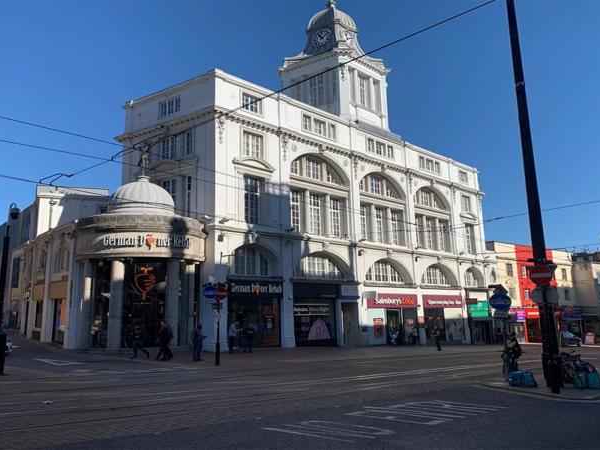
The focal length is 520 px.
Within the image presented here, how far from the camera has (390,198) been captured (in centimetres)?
4412

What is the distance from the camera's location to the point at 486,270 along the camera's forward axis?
176ft

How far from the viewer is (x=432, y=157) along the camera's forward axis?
5002cm

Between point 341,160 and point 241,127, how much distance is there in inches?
377

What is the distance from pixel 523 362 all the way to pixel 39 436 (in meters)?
21.8

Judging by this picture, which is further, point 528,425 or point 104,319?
point 104,319

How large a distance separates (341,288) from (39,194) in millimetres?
26310

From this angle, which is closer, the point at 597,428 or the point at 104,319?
the point at 597,428

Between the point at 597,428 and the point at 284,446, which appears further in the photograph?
the point at 597,428

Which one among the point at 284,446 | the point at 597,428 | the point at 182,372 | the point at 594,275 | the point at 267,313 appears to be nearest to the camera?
the point at 284,446

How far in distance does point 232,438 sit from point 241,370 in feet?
38.6

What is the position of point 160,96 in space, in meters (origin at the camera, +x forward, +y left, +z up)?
(35.02, 9.50, 8.75)

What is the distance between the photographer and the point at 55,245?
3280cm

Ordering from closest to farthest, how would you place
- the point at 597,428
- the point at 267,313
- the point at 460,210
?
the point at 597,428 → the point at 267,313 → the point at 460,210

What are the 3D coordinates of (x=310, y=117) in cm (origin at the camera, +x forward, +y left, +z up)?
(3833, -75, 788)

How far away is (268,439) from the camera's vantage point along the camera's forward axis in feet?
24.1

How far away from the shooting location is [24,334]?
38262mm

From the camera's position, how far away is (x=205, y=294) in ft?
73.5

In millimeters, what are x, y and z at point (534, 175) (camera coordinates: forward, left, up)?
(14208, -6188, 1312)

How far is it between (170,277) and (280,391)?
1548 cm

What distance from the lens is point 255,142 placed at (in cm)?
3423

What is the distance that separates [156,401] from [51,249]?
86.3 ft

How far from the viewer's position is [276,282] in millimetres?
32720
